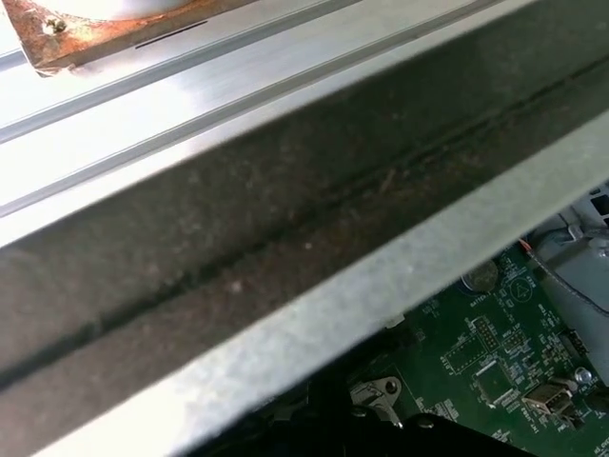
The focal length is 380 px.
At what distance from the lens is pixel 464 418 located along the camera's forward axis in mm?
175

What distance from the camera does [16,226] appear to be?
7.32 inches

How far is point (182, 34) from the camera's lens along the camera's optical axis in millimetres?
218

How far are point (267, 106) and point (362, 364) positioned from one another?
0.15m

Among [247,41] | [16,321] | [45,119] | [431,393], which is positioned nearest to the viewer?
[16,321]

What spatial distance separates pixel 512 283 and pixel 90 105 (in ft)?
0.80

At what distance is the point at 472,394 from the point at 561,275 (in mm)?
92

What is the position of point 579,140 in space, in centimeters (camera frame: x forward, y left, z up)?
(3.5, -2.6, 0.9)

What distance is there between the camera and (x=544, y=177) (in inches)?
1.33

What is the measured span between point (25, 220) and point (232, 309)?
21.0 cm

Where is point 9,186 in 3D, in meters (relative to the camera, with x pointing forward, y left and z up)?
(0.189, 0.150, 0.024)

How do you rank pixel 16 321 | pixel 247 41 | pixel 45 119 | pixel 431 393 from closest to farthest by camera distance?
pixel 16 321
pixel 431 393
pixel 45 119
pixel 247 41

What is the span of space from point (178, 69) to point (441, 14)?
17.4cm

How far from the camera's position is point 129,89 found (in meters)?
0.21

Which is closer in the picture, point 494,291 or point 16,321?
point 16,321

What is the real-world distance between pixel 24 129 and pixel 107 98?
0.04 metres

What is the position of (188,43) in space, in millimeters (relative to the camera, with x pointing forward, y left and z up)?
(217, 68, 111)

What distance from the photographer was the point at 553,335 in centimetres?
18.9

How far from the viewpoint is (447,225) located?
0.03 metres

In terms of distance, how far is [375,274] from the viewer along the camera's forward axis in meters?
0.03

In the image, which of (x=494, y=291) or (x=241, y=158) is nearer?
(x=241, y=158)

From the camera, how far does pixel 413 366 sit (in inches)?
6.94
